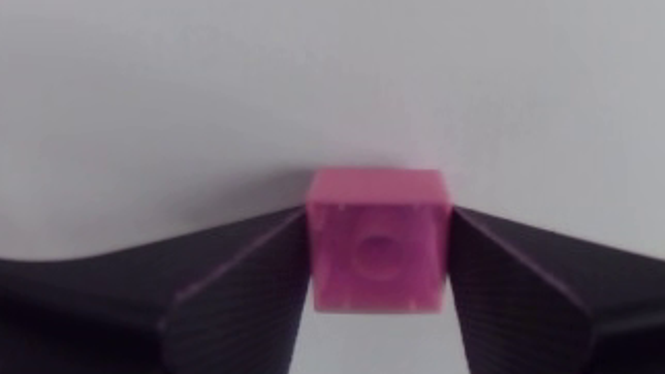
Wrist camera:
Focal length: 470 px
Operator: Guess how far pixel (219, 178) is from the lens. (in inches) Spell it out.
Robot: five inches
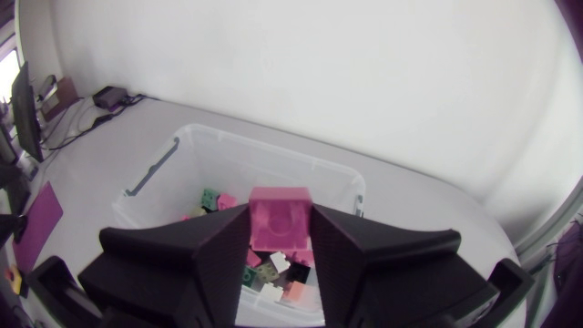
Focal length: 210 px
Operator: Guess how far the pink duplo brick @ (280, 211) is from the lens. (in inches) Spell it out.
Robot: four inches
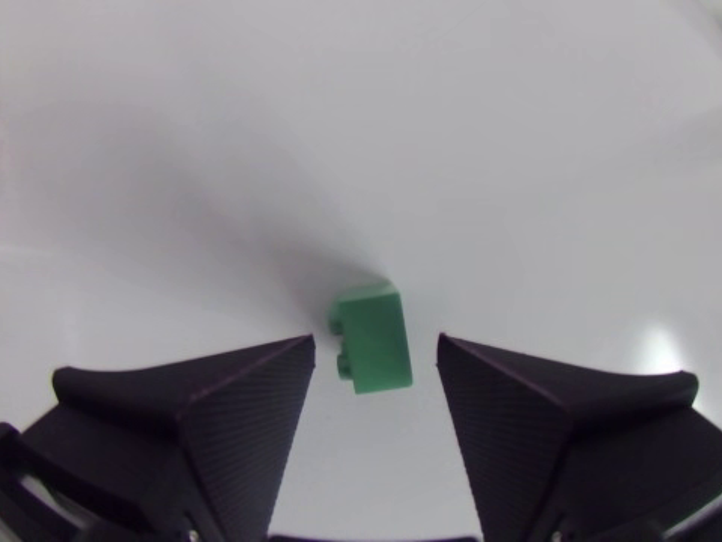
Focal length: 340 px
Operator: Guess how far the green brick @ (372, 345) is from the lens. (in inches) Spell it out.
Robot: four inches
